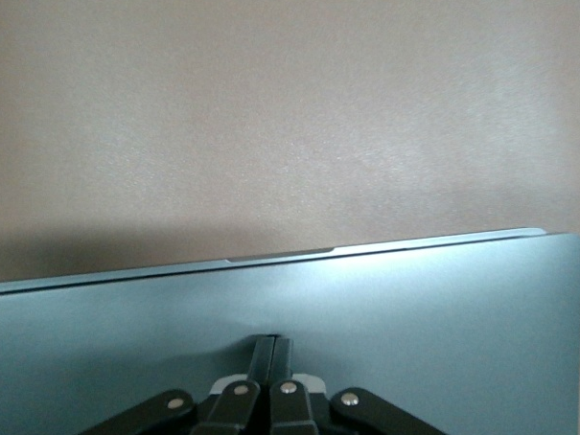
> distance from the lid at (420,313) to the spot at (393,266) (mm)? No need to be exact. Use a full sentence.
Measured in 3D, the distance from the lid at (420,313) to the spot at (393,266) is 27 millimetres.
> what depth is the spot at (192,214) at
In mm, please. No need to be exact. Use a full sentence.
In this image, the depth of the spot at (192,214) is roughly 184 millimetres.
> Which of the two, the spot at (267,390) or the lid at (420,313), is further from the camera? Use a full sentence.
Of the two, the spot at (267,390) and the lid at (420,313), the farther is the lid at (420,313).
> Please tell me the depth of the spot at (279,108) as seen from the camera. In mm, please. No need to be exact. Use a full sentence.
The estimated depth of the spot at (279,108) from the camera is 189 millimetres.
